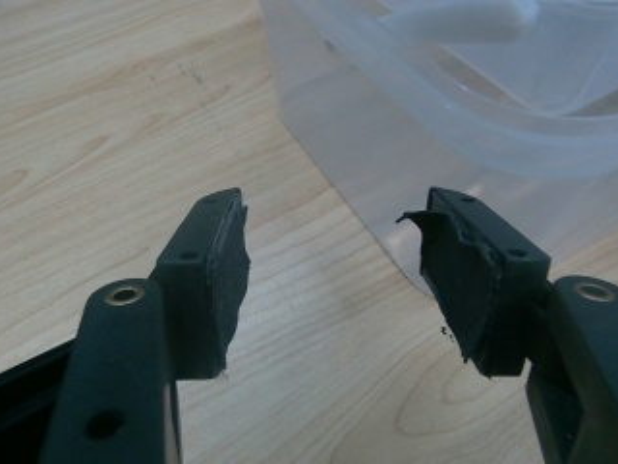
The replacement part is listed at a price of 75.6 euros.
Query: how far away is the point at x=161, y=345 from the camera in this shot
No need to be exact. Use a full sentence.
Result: Along the camera's viewing axis, the point at x=161, y=345 is 64 millimetres out.
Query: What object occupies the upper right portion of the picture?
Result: A translucent plastic container
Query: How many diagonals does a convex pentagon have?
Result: Five diagonals
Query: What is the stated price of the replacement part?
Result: 75.6 euros
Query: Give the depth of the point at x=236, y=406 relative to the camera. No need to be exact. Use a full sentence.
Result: The depth of the point at x=236, y=406 is 167 millimetres.
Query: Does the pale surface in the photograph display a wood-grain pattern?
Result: Yes, the pale surface displays a wood-grain pattern.
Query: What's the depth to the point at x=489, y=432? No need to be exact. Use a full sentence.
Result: The distance between the lens and the point at x=489, y=432 is 156 millimetres.
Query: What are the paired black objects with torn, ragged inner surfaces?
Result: Gripper fingers
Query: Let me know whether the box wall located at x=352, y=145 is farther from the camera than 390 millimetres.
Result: no
